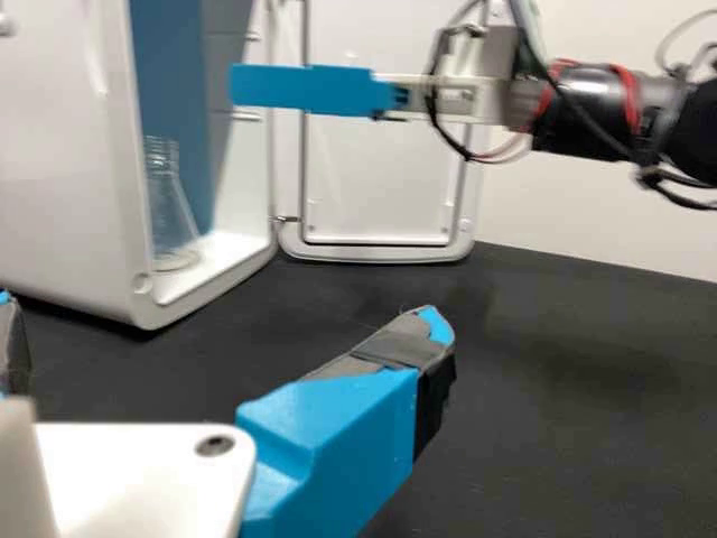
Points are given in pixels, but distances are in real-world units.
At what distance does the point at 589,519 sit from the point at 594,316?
1.054 feet

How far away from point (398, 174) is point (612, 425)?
0.406 meters

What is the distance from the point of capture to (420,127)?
2.178 feet

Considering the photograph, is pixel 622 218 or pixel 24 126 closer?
pixel 24 126

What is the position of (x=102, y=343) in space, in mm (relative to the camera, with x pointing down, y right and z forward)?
(68, -236, 472)

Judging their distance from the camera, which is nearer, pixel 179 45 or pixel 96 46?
pixel 96 46

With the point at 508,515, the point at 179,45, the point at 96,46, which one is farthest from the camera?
the point at 179,45

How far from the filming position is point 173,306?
0.503 m

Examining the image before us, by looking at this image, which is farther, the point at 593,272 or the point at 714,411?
the point at 593,272

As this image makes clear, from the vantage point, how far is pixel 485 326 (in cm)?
54.4

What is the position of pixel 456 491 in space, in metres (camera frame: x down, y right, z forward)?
(0.142, 0.065, 0.326)

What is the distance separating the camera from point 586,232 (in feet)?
2.536

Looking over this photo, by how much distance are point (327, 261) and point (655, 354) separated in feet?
1.329

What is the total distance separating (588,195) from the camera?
0.755m

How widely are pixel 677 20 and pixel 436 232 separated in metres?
0.403

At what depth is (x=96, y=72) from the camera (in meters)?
0.381

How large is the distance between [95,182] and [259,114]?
10.12 inches

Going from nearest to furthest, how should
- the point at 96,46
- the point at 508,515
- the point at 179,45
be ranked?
the point at 508,515 → the point at 96,46 → the point at 179,45

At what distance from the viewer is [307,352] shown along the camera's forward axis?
47.5 centimetres

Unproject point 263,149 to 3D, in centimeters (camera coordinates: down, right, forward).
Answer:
(-15.4, -11.7, 63.8)

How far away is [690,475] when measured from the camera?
354 mm

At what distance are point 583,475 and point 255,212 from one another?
48.6 cm

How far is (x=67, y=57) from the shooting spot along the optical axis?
38.4 cm
